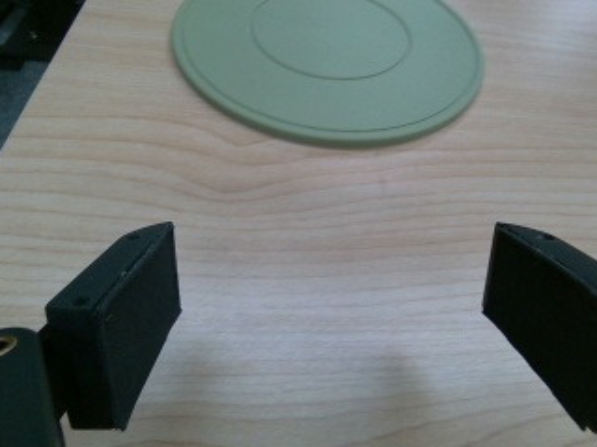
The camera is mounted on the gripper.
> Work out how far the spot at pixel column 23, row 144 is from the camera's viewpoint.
Somewhere near 15.7 cm.
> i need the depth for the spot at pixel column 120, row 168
Close to 15.4 cm.
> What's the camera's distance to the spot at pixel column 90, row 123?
About 16.6 cm.
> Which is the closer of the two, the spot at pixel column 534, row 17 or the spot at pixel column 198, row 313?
That would be the spot at pixel column 198, row 313.
